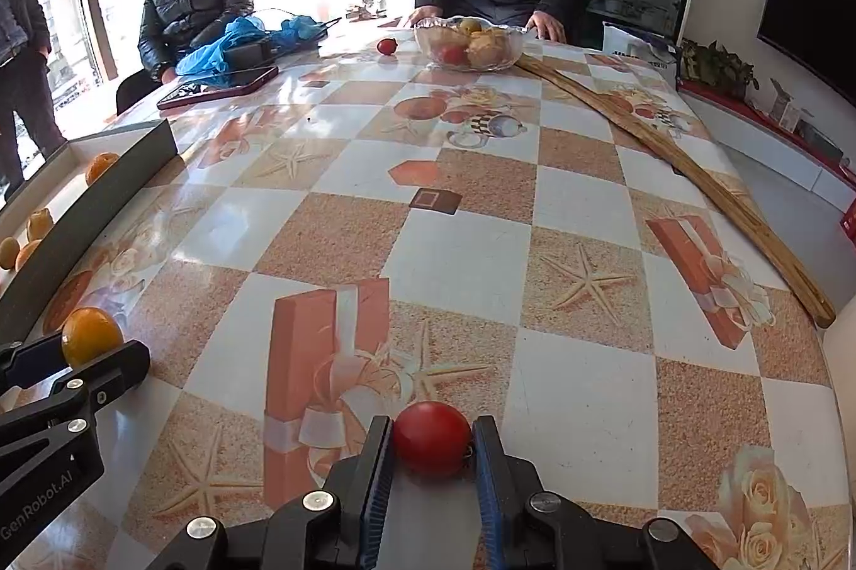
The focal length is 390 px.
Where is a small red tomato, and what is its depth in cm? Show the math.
Position in the image: (432, 436)
Edges: (393, 425), (466, 450)
Apparent size = sqrt((466 - 393)^2 + (450 - 425)^2) = 77 px
Actual size: about 2.3 cm
Depth = focal length * actual size / apparent size = 390 * 2.3 / 77 = 11.6 cm
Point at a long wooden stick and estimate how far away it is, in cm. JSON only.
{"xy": [750, 223], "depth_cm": 18.7}
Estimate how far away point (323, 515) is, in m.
0.072
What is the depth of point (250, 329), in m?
0.152
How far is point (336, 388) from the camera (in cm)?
13.8
